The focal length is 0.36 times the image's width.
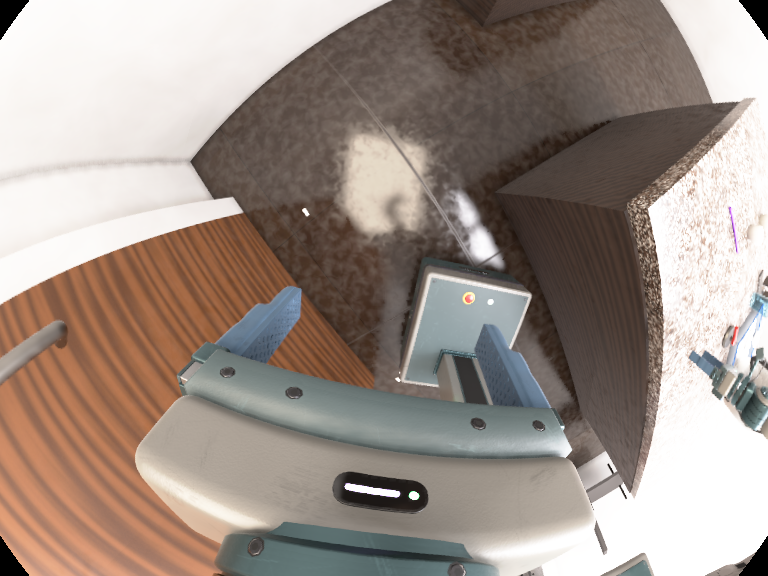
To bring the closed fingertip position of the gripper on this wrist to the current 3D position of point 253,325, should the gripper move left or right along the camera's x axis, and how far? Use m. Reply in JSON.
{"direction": "left", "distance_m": 0.062}

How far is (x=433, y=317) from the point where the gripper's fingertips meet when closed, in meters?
0.893

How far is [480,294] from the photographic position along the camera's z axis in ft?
3.245

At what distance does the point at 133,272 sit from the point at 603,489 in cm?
304.5

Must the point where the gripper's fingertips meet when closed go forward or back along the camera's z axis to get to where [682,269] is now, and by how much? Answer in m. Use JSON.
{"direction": "forward", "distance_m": 0.156}

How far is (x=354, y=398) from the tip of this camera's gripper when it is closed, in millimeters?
95

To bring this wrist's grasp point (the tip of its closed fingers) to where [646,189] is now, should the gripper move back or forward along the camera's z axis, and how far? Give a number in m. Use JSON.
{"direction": "forward", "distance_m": 0.165}

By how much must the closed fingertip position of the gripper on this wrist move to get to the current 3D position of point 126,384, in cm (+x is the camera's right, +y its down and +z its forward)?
(-55.8, 18.8, 21.8)

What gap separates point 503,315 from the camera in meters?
1.014

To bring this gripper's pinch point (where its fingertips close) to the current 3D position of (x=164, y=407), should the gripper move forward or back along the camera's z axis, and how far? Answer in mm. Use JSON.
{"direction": "forward", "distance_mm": 279}

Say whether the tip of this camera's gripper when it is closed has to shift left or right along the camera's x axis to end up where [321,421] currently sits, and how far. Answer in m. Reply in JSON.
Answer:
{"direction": "left", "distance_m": 0.019}

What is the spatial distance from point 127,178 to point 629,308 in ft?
5.469

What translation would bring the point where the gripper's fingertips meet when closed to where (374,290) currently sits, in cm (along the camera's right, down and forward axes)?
(-4.8, -0.8, 112.3)

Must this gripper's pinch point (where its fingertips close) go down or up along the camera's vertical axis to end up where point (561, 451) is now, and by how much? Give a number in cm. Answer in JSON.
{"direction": "down", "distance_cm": 2.6}

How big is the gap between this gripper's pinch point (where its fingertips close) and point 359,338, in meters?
1.250

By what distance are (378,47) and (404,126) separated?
1.358ft

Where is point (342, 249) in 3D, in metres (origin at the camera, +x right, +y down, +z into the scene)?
(-0.187, -0.174, 1.224)

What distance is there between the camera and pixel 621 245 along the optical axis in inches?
16.34

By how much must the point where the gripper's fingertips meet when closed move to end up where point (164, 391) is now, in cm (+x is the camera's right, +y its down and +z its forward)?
(-51.3, 22.0, 30.1)

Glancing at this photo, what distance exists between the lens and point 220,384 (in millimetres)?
62
